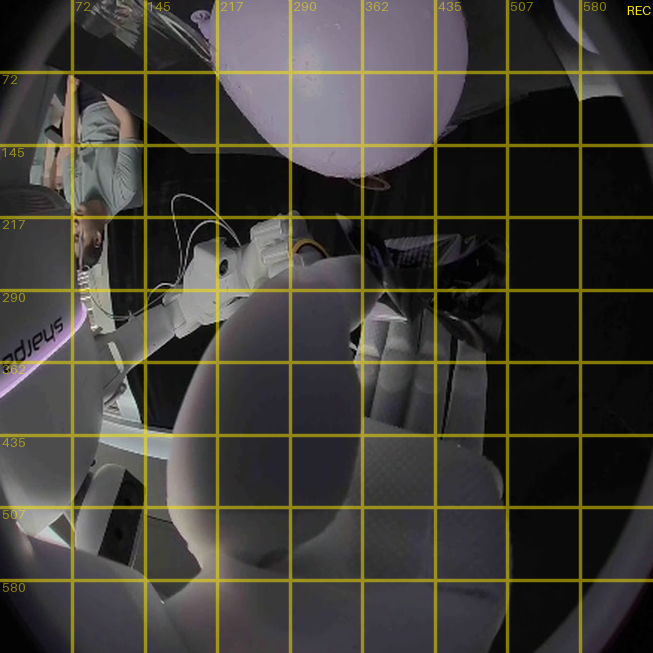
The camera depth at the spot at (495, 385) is 17.8 inches.
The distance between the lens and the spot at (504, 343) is 17.0 inches.
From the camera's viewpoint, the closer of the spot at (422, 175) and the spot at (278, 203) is the spot at (422, 175).
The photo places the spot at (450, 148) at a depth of 21.4 inches.
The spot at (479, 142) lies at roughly 17.0 inches from the camera.
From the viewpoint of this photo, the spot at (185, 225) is 33.2 inches away.
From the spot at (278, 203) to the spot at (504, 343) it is 44.2 inches.
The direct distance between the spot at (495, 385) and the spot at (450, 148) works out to 26.3 inches.
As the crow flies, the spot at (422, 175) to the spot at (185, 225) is 45.3 inches.
